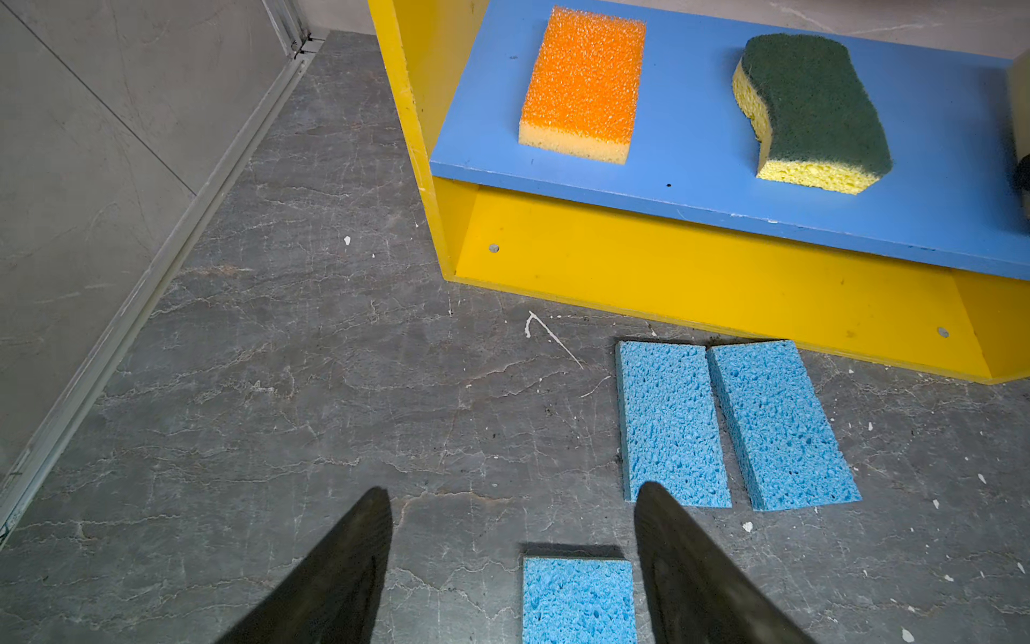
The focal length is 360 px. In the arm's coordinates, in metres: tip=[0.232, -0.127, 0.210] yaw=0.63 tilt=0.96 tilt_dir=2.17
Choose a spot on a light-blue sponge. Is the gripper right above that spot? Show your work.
Light-blue sponge: pixel (577, 593)
Where the gripper would land: (498, 514)
Error right in the picture ~ 0.053 m
Error up in the picture ~ -0.045 m
Picture right, in the arm's axes = (cos(yaw), sin(yaw)) = (cos(0.63), sin(0.63)) = (0.808, 0.589)
Picture up, in the arm's axes = (-sin(yaw), cos(yaw)) = (-0.589, 0.808)
Move = error right * picture right + error up * picture up = 0.053 * (0.808, 0.589) + (-0.045) * (-0.589, 0.808) = (0.069, -0.005) m
New position = tip + move = (0.232, -0.127) + (0.069, -0.005) = (0.301, -0.132) m
Distance to move = sqrt(0.069**2 + (-0.005)**2) = 0.069 m
Lined up (within 0.02 m)? 0.069 >= 0.02, so no
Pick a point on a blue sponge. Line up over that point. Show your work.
Blue sponge: pixel (792, 461)
Where the gripper would land: (498, 514)
Error right in the picture ~ 0.226 m
Error up in the picture ~ 0.031 m
Picture right, in the arm's axes = (cos(yaw), sin(yaw)) = (cos(0.63), sin(0.63)) = (0.808, 0.589)
Picture up, in the arm's axes = (-sin(yaw), cos(yaw)) = (-0.589, 0.808)
Move = error right * picture right + error up * picture up = 0.226 * (0.808, 0.589) + 0.031 * (-0.589, 0.808) = (0.164, 0.158) m
New position = tip + move = (0.232, -0.127) + (0.164, 0.158) = (0.396, 0.031) m
Distance to move = sqrt(0.164**2 + 0.158**2) = 0.228 m
Lined up before moving (within 0.02 m)? 0.228 >= 0.02, so no
